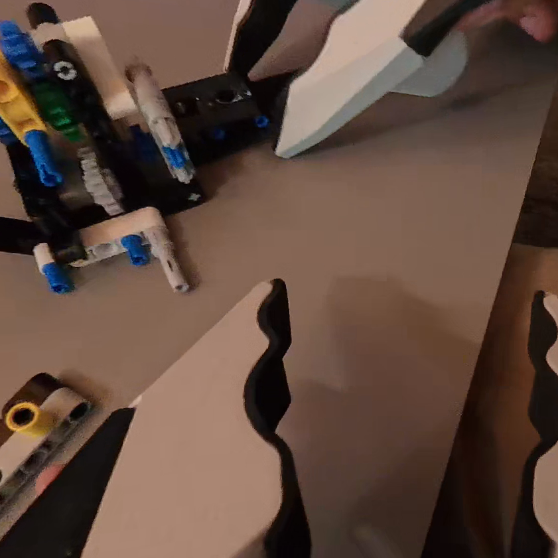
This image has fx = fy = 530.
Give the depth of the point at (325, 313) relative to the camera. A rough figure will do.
18cm
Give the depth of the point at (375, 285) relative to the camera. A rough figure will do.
18cm
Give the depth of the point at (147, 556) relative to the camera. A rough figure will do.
7cm
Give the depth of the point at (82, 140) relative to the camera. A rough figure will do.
18cm
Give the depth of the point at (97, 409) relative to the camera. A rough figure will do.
17cm
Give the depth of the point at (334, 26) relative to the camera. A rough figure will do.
18cm
